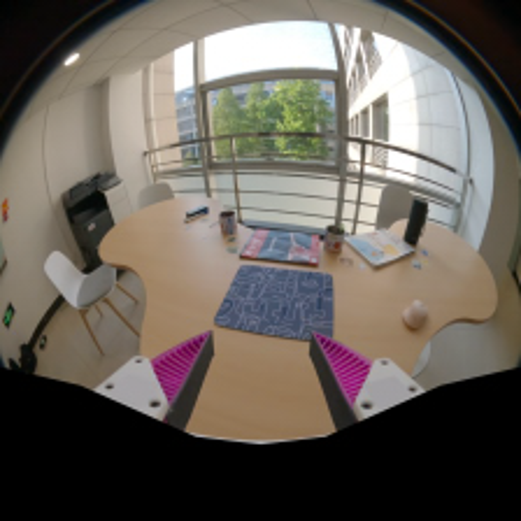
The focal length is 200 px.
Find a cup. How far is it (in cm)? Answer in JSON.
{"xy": [229, 226], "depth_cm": 85.0}
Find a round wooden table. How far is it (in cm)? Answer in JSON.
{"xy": [163, 275], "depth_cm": 67.0}
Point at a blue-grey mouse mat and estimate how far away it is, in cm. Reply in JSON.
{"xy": [275, 301], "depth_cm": 55.0}
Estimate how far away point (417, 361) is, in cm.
33.5
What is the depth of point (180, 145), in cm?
209.6
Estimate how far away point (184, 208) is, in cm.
120.5
